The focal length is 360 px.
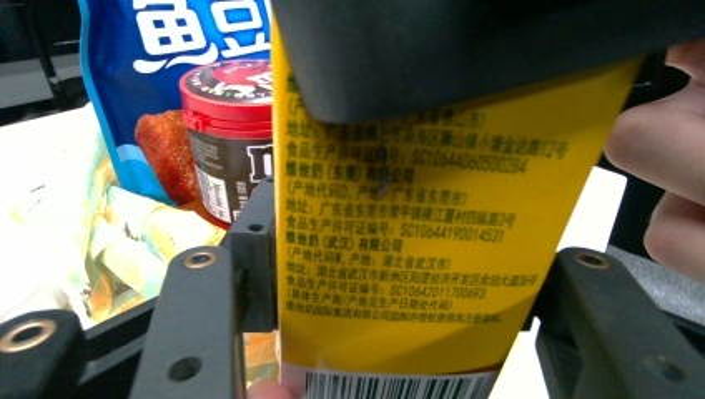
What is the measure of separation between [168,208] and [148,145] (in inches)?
1.89

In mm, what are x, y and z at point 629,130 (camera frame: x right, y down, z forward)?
(73, -18, 94)

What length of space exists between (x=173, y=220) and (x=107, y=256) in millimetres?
33

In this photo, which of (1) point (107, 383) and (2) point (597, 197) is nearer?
(1) point (107, 383)

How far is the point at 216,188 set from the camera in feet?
0.56

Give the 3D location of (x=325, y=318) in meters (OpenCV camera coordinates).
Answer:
(-0.005, 0.023, 0.070)

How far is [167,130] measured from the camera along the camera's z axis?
195mm

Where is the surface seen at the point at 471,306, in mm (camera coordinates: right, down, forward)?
(22, 20, 68)

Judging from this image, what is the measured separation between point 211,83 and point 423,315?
0.14 metres

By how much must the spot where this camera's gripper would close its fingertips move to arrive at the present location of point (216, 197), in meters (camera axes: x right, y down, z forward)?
(-0.075, -0.003, 0.062)

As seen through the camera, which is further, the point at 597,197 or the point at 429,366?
the point at 597,197

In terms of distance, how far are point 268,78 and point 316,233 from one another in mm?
123

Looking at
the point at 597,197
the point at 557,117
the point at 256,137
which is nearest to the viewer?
the point at 557,117

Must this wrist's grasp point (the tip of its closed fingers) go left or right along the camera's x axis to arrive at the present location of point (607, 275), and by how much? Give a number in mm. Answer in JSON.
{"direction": "right", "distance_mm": 39}

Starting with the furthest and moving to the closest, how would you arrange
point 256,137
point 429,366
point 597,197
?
1. point 597,197
2. point 256,137
3. point 429,366

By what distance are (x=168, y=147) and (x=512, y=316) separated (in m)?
0.20

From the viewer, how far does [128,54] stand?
16.8cm

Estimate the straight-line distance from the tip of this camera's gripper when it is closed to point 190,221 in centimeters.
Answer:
10.4

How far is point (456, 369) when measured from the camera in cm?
7.6

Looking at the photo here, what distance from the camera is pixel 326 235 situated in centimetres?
6.1

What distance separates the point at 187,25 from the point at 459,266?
0.19 metres

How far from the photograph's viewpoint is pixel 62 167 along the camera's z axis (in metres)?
0.17

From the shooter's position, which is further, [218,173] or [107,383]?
[218,173]

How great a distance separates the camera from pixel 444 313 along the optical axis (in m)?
0.07

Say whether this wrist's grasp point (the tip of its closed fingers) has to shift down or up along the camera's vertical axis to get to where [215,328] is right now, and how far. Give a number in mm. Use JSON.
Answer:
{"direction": "down", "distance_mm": 18}

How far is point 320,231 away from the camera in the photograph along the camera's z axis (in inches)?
2.38

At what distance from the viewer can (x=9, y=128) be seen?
41.3cm
